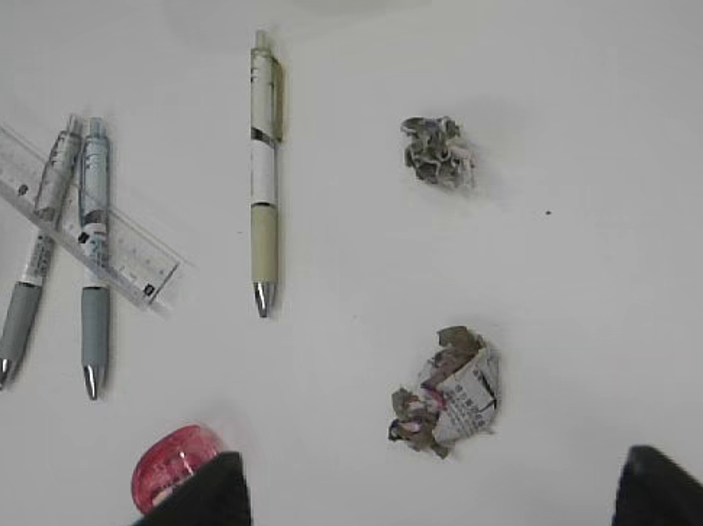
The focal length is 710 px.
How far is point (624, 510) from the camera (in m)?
0.113
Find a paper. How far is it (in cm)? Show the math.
Location: (452, 405)
Edge pixels: (412, 449), (488, 346)
Size in pixels = √((488 - 412)² + (449 - 346)²) = 128 px
Physical size ≈ 5.3 cm
Distance from the camera = focal length × physical size / size in pixels = 710 × 5.3 / 128 = 29.4 cm
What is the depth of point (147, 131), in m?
0.377
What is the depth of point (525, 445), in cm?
30.1
